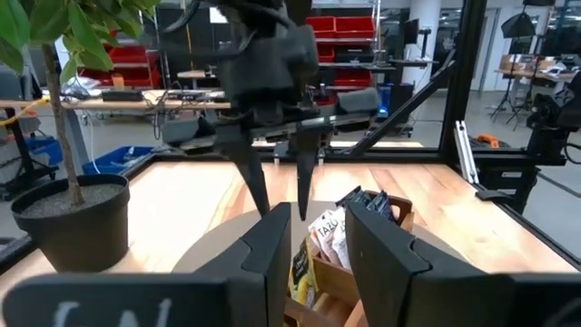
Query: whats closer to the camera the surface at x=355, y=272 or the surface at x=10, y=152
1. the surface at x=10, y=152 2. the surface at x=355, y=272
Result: 2. the surface at x=355, y=272
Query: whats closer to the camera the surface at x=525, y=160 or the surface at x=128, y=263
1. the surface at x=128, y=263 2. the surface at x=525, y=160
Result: 1. the surface at x=128, y=263
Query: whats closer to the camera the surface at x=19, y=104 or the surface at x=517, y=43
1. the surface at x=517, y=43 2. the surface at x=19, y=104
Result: 2. the surface at x=19, y=104
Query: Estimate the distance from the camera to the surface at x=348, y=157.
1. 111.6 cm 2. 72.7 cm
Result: 2. 72.7 cm
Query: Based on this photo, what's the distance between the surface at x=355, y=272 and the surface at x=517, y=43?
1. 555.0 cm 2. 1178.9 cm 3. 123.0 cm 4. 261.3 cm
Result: 1. 555.0 cm
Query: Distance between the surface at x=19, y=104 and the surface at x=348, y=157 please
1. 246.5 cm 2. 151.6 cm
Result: 1. 246.5 cm
